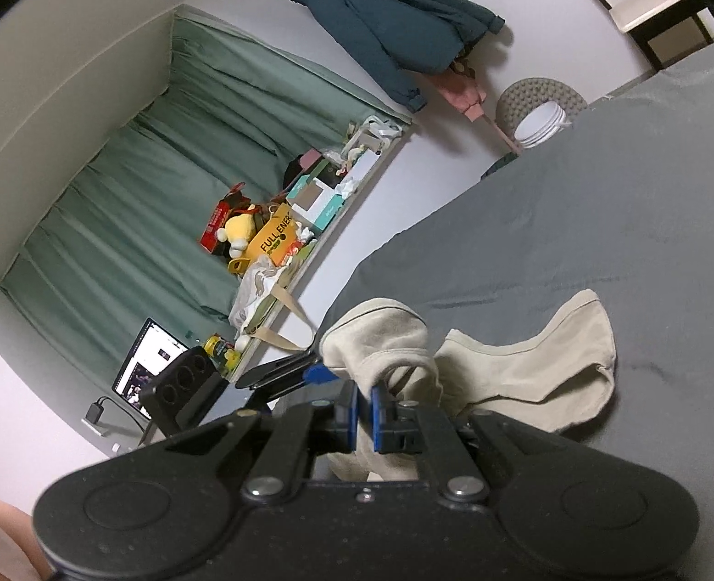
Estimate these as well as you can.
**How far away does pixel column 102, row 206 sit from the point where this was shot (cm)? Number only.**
134.0

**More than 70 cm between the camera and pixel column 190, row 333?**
yep

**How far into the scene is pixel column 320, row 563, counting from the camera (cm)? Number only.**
3.9

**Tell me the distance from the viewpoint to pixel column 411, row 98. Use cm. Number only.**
112.9

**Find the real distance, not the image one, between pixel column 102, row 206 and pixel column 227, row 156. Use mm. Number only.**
735

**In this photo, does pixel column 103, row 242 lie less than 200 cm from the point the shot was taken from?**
yep

